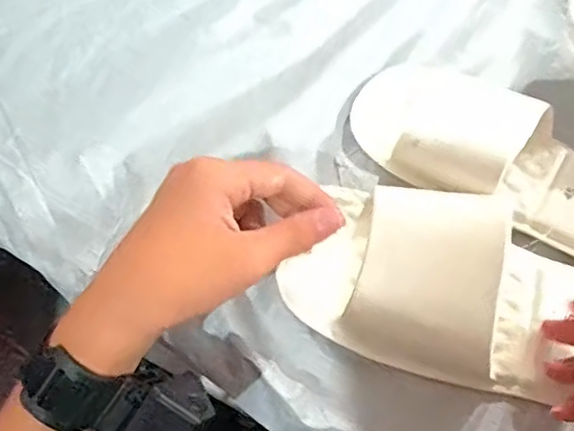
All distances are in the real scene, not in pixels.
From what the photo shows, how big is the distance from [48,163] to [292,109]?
0.591 feet

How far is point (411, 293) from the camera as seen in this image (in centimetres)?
35.6

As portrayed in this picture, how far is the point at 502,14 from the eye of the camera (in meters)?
0.508

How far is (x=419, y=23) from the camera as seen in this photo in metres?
0.494

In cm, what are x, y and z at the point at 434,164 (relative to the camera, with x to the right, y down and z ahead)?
(9.8, -3.4, 40.7)

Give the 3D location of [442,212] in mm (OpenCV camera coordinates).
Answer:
(95, -2, 370)

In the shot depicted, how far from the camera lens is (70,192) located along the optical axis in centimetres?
42.0

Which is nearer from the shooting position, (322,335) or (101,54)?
(322,335)

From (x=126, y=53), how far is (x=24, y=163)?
116 mm

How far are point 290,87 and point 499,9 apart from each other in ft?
0.643

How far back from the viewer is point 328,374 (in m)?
0.381

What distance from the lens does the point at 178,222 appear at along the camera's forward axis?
0.310m

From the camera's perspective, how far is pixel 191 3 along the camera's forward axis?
495mm

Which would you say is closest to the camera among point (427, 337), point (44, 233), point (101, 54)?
point (427, 337)

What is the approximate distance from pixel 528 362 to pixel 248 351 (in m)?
0.175

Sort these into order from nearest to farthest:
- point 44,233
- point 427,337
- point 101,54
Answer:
1. point 427,337
2. point 44,233
3. point 101,54

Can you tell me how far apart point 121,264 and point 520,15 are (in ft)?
1.288

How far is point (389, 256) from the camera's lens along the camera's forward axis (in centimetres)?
36.5

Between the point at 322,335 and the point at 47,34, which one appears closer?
the point at 322,335

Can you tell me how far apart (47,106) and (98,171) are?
6.9 cm

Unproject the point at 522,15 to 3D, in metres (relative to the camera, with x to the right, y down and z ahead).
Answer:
(0.196, -0.166, 0.508)

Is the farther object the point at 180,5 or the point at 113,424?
the point at 180,5

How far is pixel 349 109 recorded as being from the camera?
0.448 m
